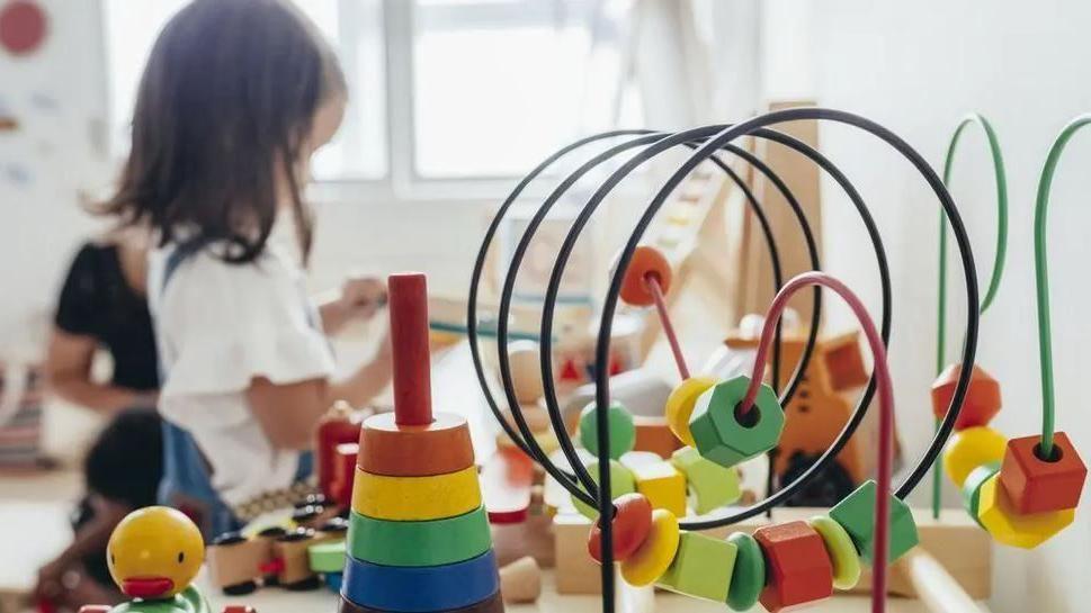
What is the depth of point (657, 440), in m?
0.597
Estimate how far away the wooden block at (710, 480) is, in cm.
43.9
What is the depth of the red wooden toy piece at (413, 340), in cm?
33.8
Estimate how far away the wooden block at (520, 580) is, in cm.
50.1
